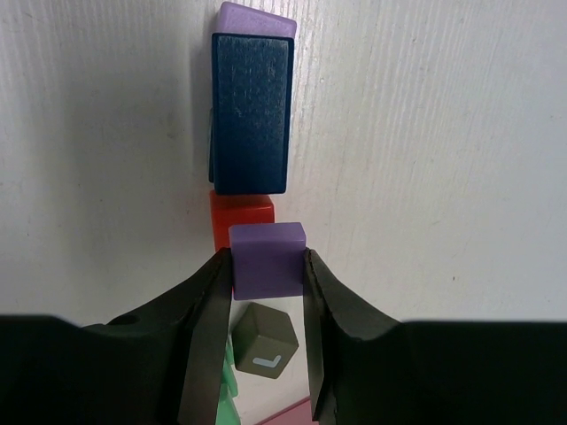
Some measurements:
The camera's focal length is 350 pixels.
how long is the thing, the dark blue brick at (252,65)
No need to be exact. Don't use digits.
fifty-eight millimetres
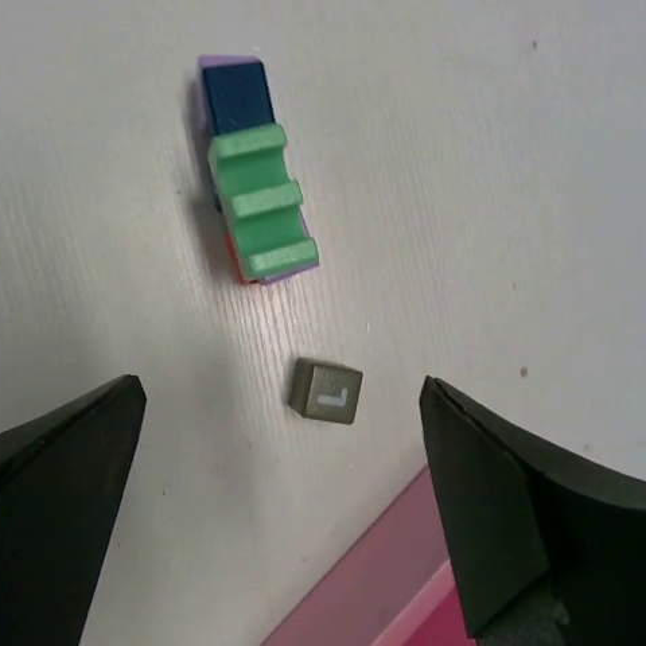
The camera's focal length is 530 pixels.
how long is the thing, the green stepped block at (263,201)
No need to be exact. Don't use digits.
sixty millimetres
